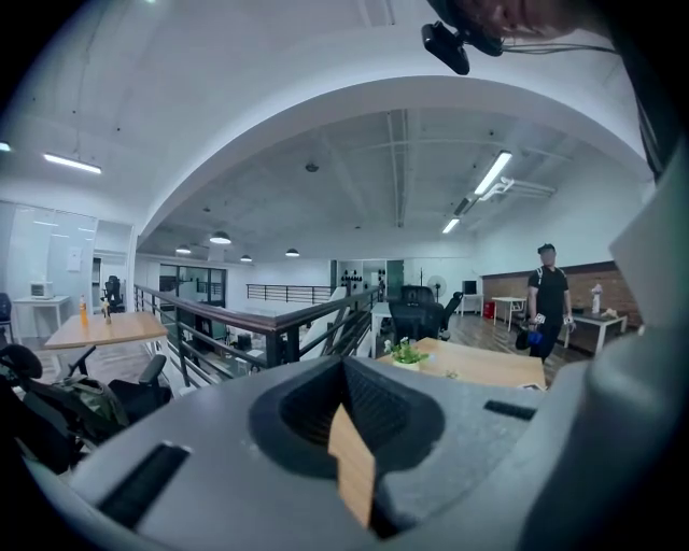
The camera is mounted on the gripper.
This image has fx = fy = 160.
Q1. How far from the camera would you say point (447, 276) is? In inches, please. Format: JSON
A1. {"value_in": 180.2}

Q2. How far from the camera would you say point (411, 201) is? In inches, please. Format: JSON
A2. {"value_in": 155.3}

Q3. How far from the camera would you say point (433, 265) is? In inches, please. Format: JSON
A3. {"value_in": 186.2}

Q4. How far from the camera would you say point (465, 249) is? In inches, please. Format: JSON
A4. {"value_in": 173.9}

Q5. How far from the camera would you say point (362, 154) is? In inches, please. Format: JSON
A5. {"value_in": 98.3}

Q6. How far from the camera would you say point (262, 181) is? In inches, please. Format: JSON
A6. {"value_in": 120.1}

